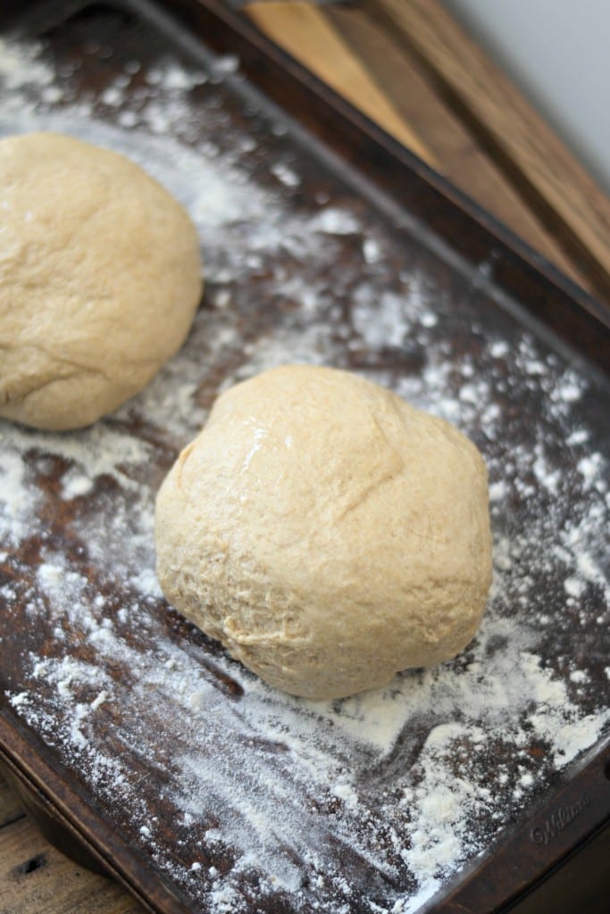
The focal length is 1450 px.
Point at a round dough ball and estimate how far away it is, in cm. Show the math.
Position in the image: (326, 531)
Edges: (178, 460), (482, 605)
Apparent span = √((482 - 178)² + (605 - 460)²) = 337 px
Real span ≈ 14.0 cm
Depth = focal length · real span / apparent span = 1450 · 14.0 / 337 = 60.2 cm
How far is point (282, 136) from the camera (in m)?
0.761
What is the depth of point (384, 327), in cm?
71.2
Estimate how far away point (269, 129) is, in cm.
76.4
